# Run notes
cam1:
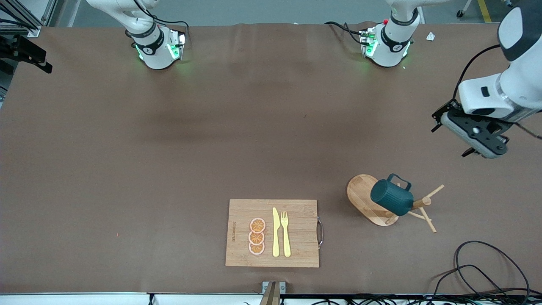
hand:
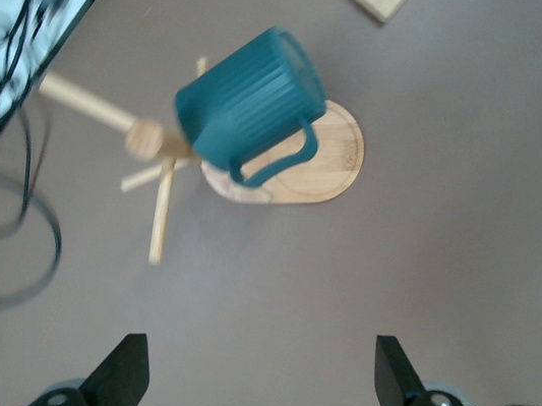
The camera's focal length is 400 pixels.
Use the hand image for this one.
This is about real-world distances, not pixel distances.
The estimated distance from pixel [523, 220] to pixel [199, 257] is 451 millimetres.
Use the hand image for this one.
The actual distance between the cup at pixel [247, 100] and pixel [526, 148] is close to 427 millimetres.
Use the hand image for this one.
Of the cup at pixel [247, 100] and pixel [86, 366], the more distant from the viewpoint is pixel [86, 366].
